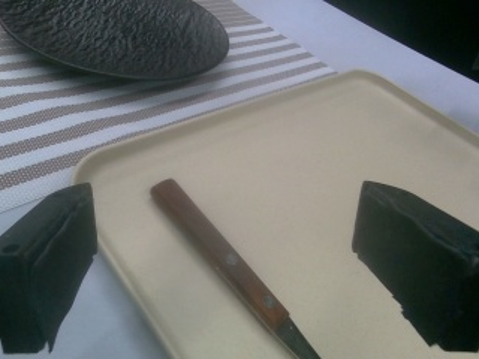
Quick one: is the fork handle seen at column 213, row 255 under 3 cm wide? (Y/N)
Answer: Y
